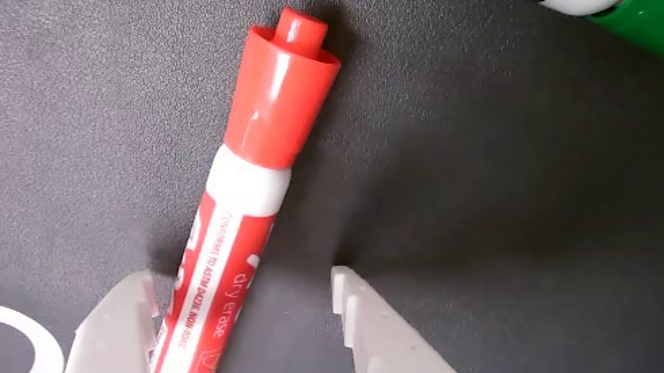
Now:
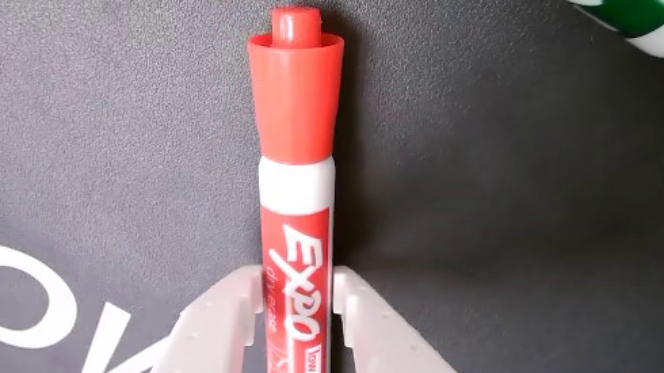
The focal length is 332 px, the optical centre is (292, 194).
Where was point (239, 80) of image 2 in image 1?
[173, 104]
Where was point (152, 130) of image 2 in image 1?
[99, 167]
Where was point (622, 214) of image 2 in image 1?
[591, 180]
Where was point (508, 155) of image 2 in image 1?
[458, 137]
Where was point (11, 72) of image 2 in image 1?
out of view
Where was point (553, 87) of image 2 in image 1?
[487, 62]
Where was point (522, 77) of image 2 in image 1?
[453, 58]
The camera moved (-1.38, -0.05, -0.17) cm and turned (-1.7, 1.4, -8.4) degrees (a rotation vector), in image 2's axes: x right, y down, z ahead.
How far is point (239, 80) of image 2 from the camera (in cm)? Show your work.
Same point in image 1: (173, 104)
Lens distortion: small
With the camera's turn undone = (173, 104) rotated by (1.7, -1.4, 8.4) degrees = (178, 75)
Parallax in x = 178 − 239 = -61 px
Pixels from centre = 178 − 292 = -114 px
Depth = (focal length × move right − pixels from centre × move ahead) ÷ parallax = (332 × (-1.38) − (-114) × (-0.17)) ÷ (-61) = (-458.16 − 19.38) ÷ (-61) = -477.54 ÷ (-61) = 7.8 cm
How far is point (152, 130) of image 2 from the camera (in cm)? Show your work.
Same point in image 1: (99, 167)
Lens distortion: small
With the camera's turn undone = (99, 167) rotated by (1.7, -1.4, 8.4) degrees = (94, 128)
Parallax in x = 94 − 152 = -58 px
Pixels from centre = 94 − 292 = -198 px
Depth = (focal length × move right − pixels from centre × move ahead) ÷ parallax = (332 × (-1.38) − (-198) × (-0.17)) ÷ (-58) = (-458.16 − 33.66) ÷ (-58) = -491.82 ÷ (-58) = 8.5 cm
